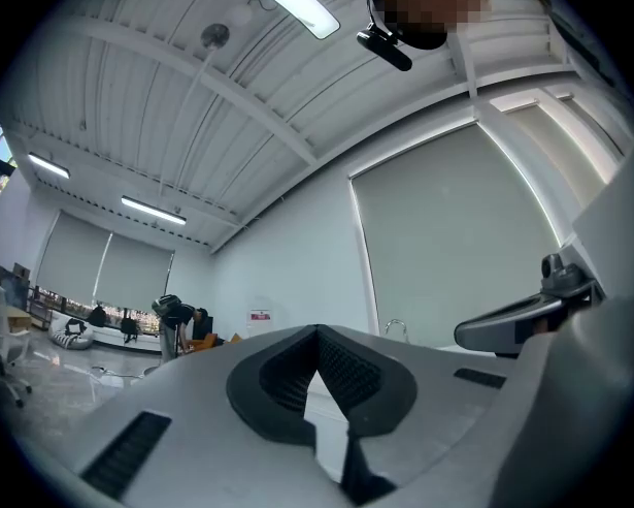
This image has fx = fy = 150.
Relative to the camera, the spot at [259, 165] sits at a depth of 1.74 metres.
From the lens, the spot at [373, 279] is about 1.22 metres away.
Between the spot at [348, 224] and the spot at [288, 209], the object deeper in the scene is the spot at [288, 209].
